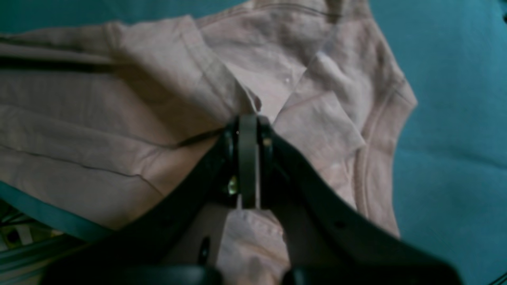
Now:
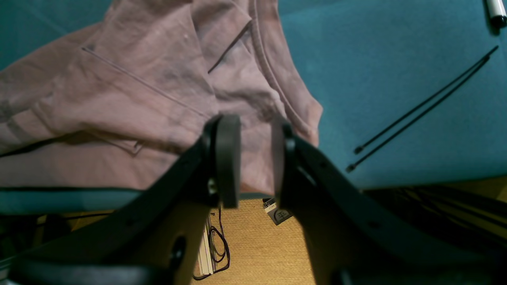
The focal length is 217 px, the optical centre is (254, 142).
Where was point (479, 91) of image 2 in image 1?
out of view
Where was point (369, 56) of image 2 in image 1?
[473, 226]
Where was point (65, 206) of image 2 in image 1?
hidden
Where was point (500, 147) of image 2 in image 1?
out of view
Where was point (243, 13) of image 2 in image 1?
[357, 135]
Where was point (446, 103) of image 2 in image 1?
out of view
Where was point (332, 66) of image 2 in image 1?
[431, 222]
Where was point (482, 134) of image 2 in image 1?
out of view
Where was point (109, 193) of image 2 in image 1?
hidden
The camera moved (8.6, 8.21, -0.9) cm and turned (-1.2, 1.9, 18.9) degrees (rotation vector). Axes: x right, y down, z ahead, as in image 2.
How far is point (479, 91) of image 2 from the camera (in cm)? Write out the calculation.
Match in image 1: out of view, so can't triangulate
Depth ≈ 18.3 cm
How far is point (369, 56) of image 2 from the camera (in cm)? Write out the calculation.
Match in image 1: (473, 226)
Lens distortion: too large to triangulate
Depth ≈ 19.4 cm
